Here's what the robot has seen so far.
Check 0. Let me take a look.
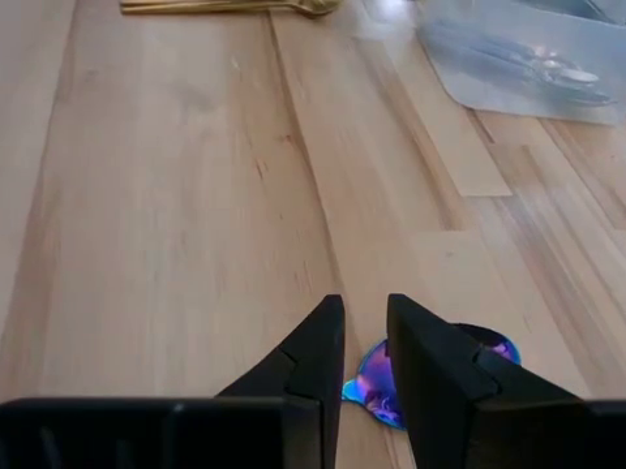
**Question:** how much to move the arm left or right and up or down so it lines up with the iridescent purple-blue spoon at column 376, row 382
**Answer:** right 0.8 centimetres and down 6.1 centimetres

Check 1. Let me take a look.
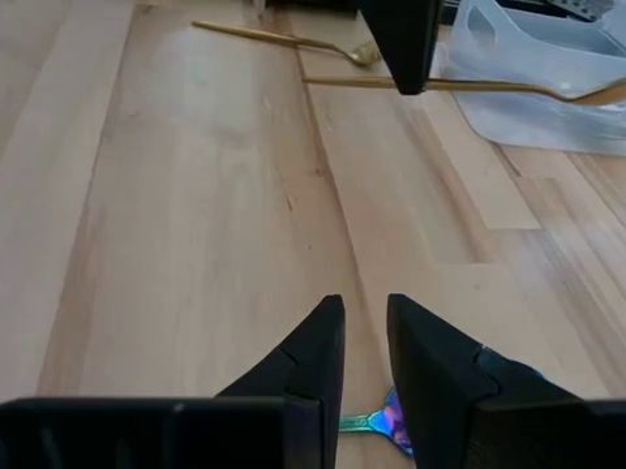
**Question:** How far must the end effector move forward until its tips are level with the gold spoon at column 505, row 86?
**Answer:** ~23.6 centimetres

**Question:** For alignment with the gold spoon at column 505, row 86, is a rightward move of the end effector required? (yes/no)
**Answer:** yes

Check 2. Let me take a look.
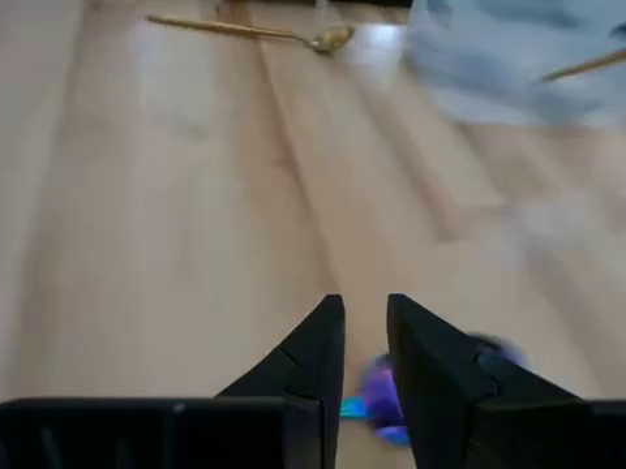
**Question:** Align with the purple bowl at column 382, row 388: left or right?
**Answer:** right

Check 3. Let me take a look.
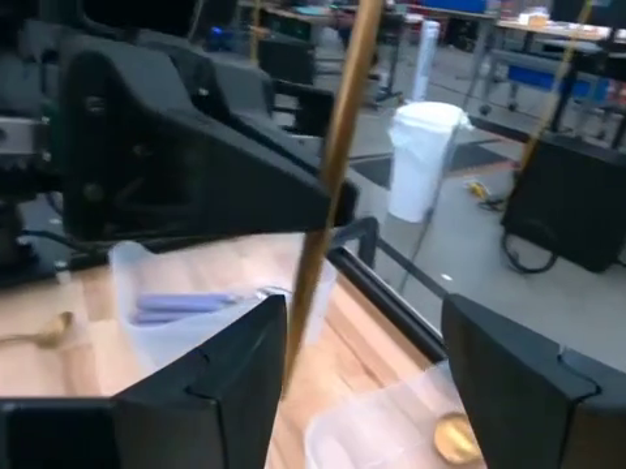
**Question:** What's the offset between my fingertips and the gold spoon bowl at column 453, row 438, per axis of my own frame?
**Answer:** right 8.9 centimetres, down 22.1 centimetres and forward 17.0 centimetres

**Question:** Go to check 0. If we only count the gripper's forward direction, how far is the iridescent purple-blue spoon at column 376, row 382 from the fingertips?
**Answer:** ~4.6 centimetres

